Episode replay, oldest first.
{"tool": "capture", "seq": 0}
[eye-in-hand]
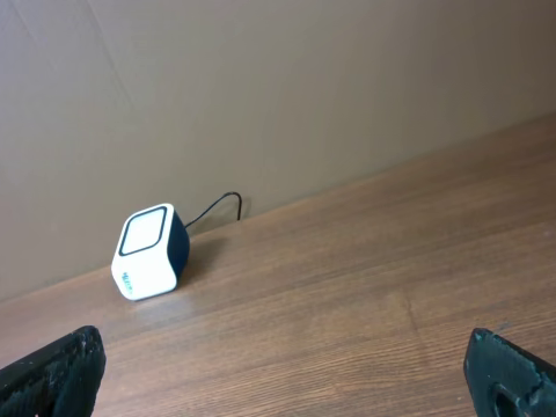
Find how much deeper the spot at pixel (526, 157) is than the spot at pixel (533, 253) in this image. 5.8 in
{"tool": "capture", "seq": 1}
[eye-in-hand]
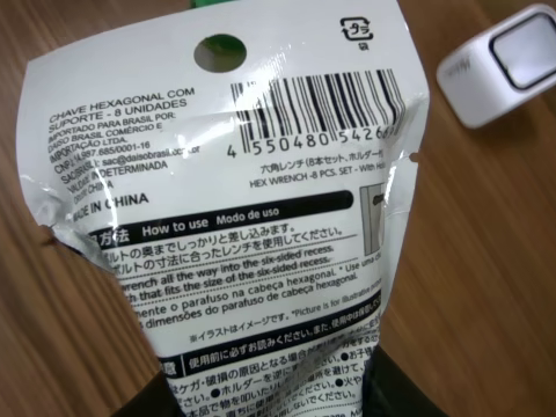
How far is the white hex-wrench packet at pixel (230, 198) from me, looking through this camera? 2.4 in
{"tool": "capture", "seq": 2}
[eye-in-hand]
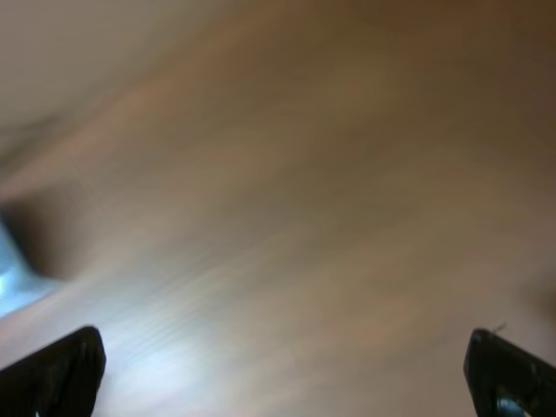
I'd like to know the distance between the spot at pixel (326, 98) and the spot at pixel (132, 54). 8.8 in
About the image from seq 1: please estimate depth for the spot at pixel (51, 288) 11.7 in
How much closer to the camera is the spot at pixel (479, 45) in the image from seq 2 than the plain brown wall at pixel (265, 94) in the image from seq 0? 9.2 in
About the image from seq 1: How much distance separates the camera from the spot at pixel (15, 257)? 11.7 in
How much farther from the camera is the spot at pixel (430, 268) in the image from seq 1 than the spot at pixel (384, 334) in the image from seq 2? 2.5 in
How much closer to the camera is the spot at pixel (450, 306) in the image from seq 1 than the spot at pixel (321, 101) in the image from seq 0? 7.1 in
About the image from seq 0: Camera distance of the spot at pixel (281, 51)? 21.4 in
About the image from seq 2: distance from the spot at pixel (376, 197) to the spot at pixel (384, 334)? 4.9 in
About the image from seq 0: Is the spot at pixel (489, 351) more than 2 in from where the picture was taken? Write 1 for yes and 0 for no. 1
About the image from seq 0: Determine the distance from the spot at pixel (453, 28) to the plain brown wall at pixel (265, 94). 11.2 in
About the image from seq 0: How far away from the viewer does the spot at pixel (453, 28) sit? 20.6 in
